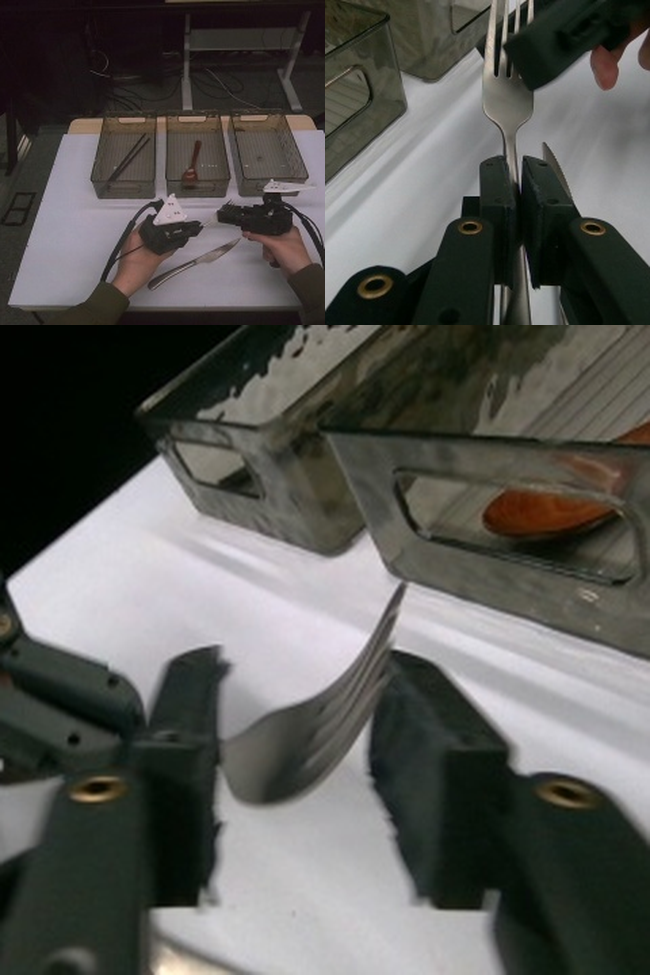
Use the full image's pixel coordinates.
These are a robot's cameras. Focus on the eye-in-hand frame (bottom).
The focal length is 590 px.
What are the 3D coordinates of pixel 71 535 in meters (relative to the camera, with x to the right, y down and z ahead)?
(-0.216, -0.099, 0.477)

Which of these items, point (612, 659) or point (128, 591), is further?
point (128, 591)

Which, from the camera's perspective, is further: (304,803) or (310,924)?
(304,803)

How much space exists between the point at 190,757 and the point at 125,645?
0.27 meters

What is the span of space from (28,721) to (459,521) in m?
0.17

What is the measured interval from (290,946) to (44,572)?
38.0cm

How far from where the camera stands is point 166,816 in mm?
70

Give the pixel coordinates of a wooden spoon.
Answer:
(562, 508)

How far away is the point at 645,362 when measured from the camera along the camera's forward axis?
30.0 centimetres

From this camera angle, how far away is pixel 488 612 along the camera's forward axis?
231mm

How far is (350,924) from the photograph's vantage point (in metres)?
0.17

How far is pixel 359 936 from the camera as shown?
0.553ft

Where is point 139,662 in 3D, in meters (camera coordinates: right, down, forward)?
(-0.100, 0.006, 0.307)

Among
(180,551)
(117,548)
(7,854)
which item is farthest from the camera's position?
(117,548)

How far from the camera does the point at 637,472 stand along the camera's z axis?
14.4 cm

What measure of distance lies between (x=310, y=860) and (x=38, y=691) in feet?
0.33

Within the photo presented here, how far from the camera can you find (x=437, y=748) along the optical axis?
0.08 m

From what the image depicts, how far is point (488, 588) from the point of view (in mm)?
222
